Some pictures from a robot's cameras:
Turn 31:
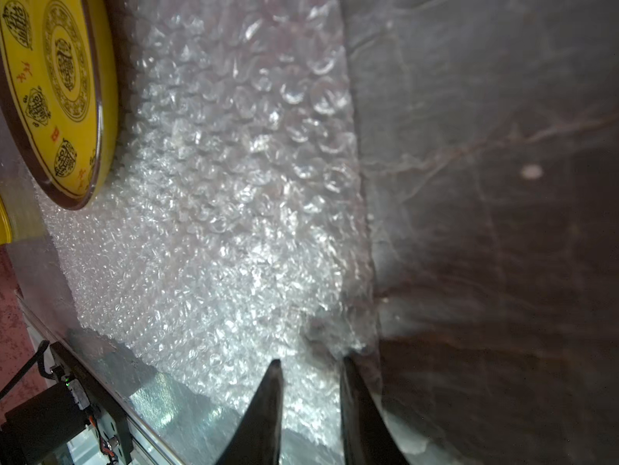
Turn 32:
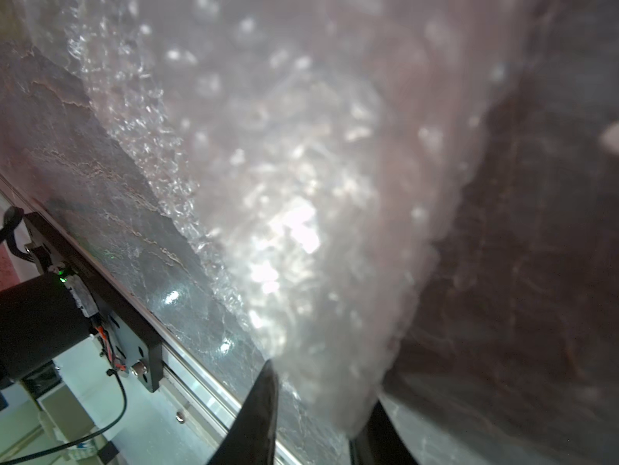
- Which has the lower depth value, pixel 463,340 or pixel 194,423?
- pixel 463,340
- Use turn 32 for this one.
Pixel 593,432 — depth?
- roughly 6 cm
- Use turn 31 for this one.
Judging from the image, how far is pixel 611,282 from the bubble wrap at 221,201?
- roughly 11 cm
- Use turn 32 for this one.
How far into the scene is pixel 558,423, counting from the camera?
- roughly 7 cm
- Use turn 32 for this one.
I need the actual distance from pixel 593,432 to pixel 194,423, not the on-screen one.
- roughly 25 cm
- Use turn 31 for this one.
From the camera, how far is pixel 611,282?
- roughly 5 cm
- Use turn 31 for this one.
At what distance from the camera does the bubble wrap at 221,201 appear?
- roughly 11 cm
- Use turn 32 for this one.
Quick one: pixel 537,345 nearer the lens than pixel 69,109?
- yep
